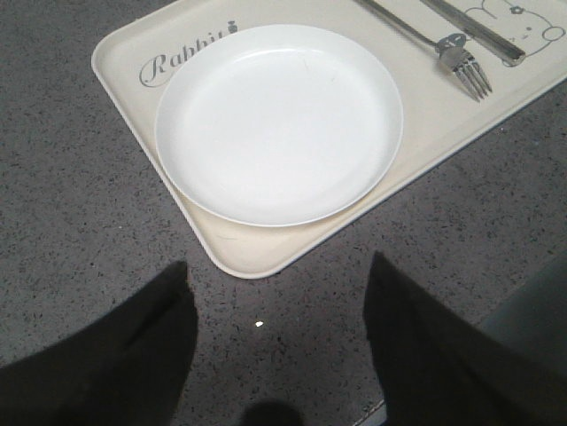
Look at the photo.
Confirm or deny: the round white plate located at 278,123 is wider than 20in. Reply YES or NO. NO
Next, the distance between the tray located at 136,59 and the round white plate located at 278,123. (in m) 0.146m
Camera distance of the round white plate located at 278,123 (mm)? 338mm
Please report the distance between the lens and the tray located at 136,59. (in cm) 38.3cm
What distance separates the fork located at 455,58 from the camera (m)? 0.344m
